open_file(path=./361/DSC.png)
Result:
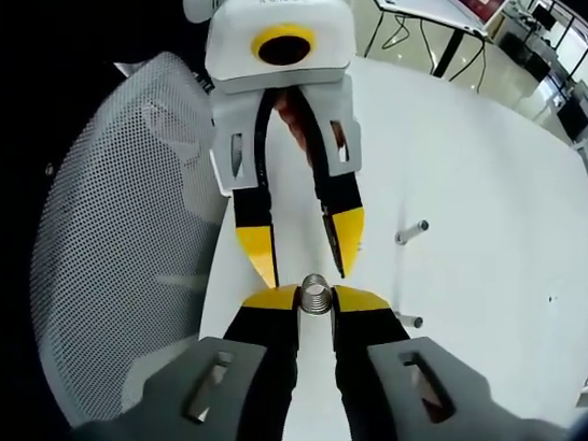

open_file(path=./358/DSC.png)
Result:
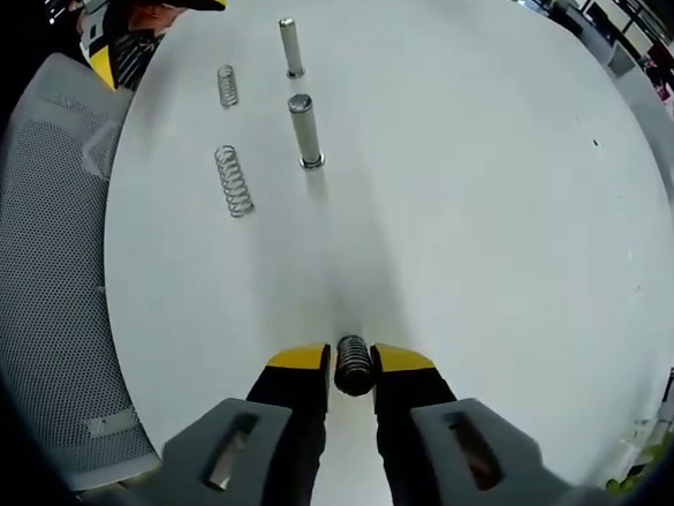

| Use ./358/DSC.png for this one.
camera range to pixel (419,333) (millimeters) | 131 |
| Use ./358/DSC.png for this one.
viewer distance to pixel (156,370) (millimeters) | 121 |
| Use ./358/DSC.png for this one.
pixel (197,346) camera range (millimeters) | 127 |
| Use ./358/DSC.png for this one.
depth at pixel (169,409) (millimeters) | 114 |
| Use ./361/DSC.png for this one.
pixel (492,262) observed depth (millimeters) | 249 |
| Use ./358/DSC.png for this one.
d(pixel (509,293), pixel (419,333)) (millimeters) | 73 |
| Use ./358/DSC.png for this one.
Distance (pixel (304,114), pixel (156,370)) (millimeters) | 185 |
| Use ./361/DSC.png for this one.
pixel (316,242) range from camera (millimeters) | 261 |
